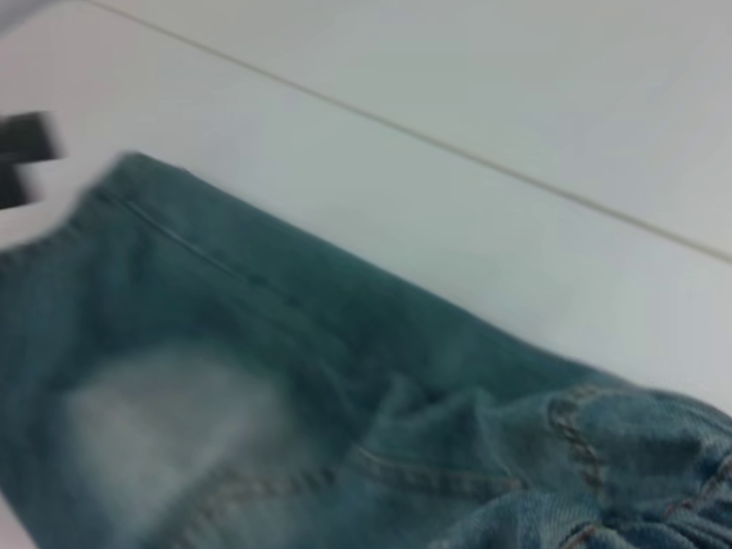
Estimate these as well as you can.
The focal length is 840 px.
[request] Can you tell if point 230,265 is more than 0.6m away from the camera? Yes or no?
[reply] no
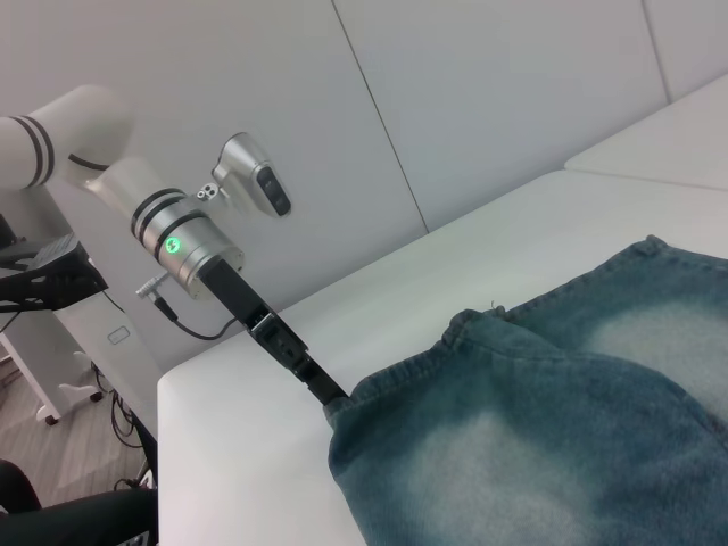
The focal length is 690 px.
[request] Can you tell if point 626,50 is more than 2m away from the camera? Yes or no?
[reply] no
